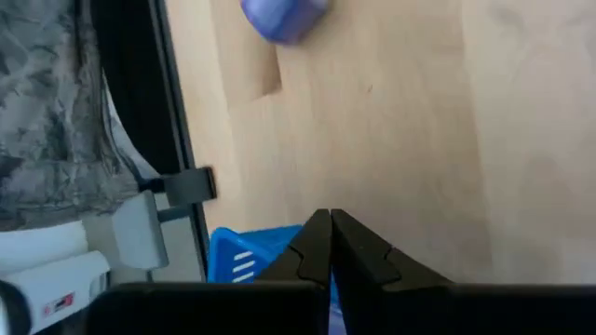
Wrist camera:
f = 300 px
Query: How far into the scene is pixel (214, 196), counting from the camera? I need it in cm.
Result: Looks like 21.8 centimetres.
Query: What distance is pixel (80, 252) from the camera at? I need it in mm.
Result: The camera is 1548 millimetres from pixel (80, 252).
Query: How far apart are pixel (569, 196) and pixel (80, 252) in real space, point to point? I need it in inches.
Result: 76.7 inches
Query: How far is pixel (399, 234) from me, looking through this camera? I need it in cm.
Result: 14.8 centimetres or so.
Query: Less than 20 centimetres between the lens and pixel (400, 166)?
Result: Yes.
